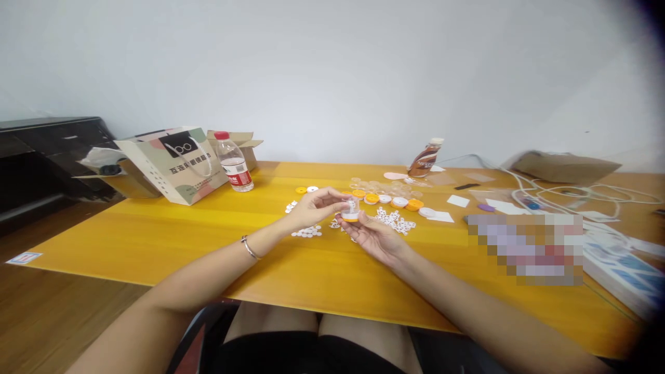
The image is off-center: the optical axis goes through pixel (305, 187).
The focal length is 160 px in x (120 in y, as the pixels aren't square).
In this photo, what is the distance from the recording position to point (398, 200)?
42.7cm

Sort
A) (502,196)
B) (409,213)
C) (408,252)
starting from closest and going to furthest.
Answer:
(408,252), (409,213), (502,196)

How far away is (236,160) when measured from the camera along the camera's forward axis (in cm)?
45.3

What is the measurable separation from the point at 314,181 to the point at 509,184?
620 mm

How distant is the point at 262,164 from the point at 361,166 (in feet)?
1.36

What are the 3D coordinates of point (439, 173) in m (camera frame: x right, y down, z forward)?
(0.487, -0.066, 0.593)

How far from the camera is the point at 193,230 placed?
14.31 inches

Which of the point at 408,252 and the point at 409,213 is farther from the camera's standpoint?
the point at 409,213

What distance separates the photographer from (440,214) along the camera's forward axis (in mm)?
396

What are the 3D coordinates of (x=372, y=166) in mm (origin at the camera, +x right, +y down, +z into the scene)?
(267, -111, 647)

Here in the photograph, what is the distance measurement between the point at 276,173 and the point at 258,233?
16.04 inches

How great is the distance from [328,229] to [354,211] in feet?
0.42

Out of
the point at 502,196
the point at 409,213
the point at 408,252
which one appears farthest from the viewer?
the point at 502,196

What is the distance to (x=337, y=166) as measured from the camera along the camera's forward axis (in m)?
0.67

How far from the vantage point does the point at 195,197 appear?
46.6 cm

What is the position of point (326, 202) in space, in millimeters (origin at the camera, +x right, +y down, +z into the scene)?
(38, 37, 298)

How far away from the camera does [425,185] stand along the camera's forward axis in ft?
1.69

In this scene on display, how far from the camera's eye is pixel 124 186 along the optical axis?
0.47 m

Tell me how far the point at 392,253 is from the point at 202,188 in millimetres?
506

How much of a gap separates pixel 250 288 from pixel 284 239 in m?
0.12

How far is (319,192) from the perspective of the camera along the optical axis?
26.3 centimetres

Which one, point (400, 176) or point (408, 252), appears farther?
point (400, 176)
